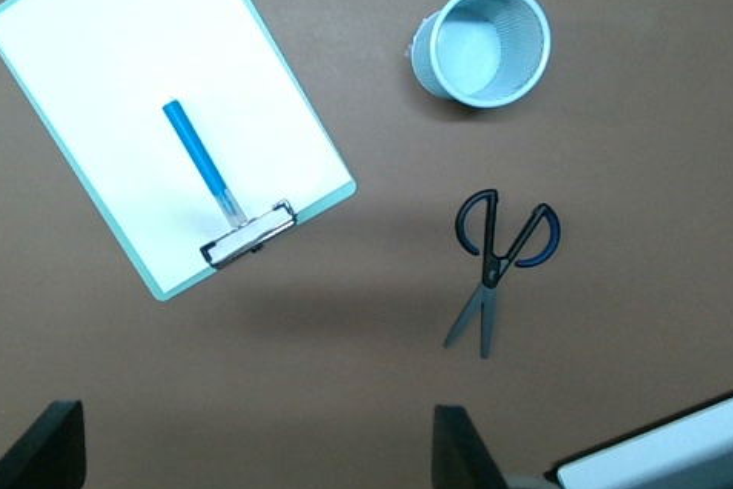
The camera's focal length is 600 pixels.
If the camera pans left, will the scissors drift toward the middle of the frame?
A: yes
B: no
B: no
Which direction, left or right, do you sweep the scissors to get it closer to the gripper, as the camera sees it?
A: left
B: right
A: left
